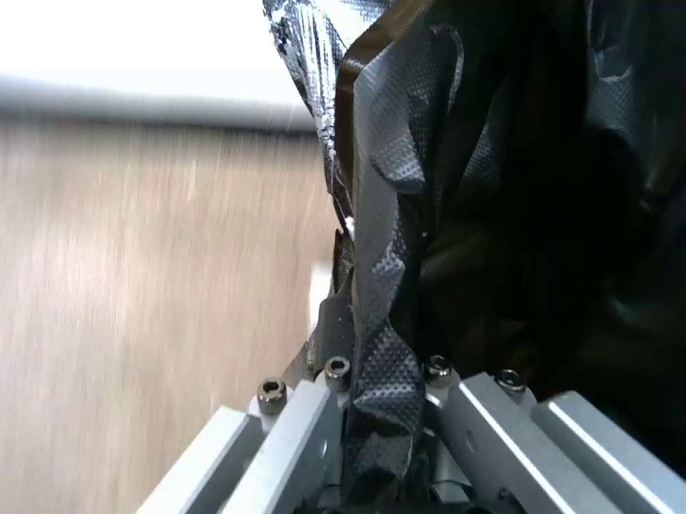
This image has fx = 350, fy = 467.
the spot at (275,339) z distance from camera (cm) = 40.6
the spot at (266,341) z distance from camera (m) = 0.405
